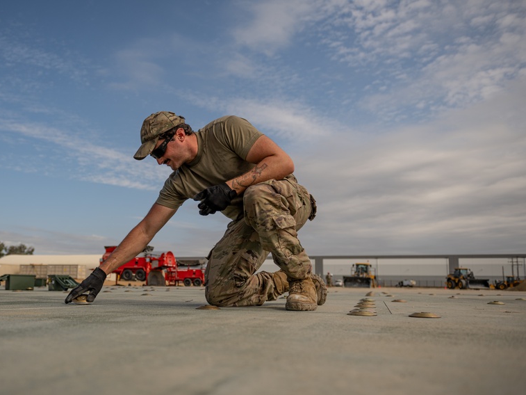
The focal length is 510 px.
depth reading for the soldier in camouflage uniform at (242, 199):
2.35 m
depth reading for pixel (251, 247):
2.50 m
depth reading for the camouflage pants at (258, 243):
2.52 m
